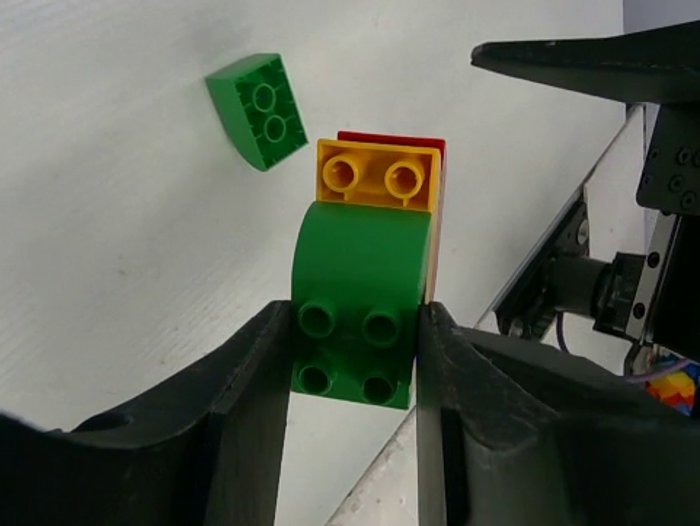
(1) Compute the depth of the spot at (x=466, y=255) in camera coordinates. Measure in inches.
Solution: Approx. 19 inches.
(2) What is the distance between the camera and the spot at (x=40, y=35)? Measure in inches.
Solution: Approx. 8 inches.
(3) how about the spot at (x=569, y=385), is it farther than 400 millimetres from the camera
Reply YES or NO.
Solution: NO.
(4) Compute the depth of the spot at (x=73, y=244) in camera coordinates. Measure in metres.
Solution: Approx. 0.24 metres.
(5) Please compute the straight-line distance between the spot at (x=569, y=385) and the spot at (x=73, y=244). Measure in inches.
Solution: Approx. 8 inches.
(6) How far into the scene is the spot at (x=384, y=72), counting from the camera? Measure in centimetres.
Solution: Approx. 35 centimetres.
